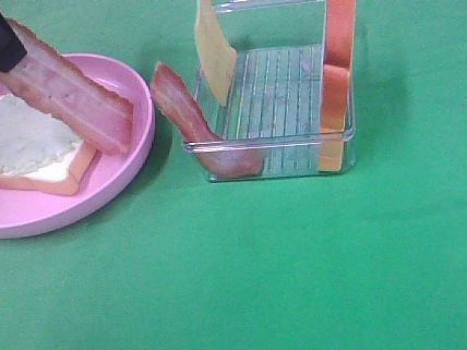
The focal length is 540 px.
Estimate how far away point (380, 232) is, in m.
0.391
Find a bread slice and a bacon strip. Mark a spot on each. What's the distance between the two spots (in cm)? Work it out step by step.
Bread slice: at (9, 146), depth ~ 44.7 cm
Bacon strip: at (52, 86), depth ~ 40.0 cm
Offset in the image plane ~ 6.7 cm
Depth offset = 44.7 - 40.0 = 4.7 cm
Distance = sqrt(offset in the image plane**2 + depth offset**2) = sqrt(6.7**2 + 4.7**2) = 8.2 cm
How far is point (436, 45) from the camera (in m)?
0.500
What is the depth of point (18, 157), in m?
0.441
